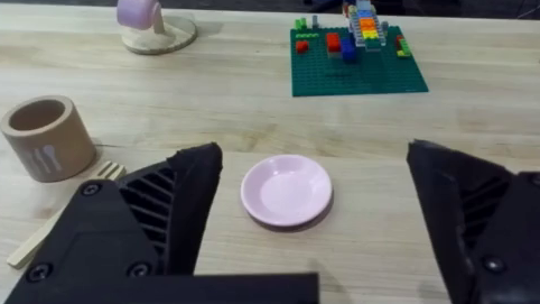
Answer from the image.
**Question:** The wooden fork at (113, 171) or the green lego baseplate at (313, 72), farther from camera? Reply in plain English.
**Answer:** Given the wooden fork at (113, 171) and the green lego baseplate at (313, 72), the farther one from the lens is the green lego baseplate.

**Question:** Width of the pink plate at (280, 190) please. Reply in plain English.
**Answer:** Side to side, the width of the pink plate at (280, 190) is about 7.9 centimeters.

